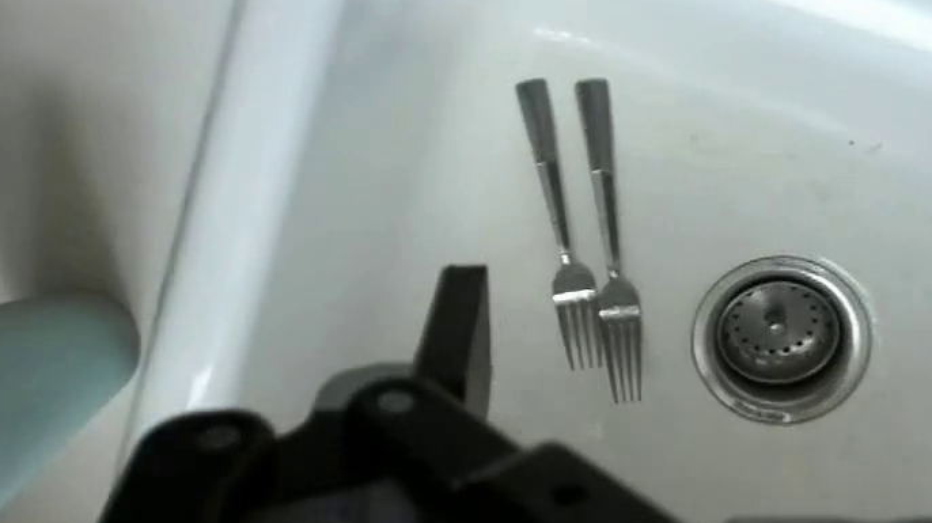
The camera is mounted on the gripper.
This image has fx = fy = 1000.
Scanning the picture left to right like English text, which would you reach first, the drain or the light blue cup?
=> the light blue cup
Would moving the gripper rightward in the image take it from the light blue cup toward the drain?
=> yes
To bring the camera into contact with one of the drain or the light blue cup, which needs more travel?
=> the drain
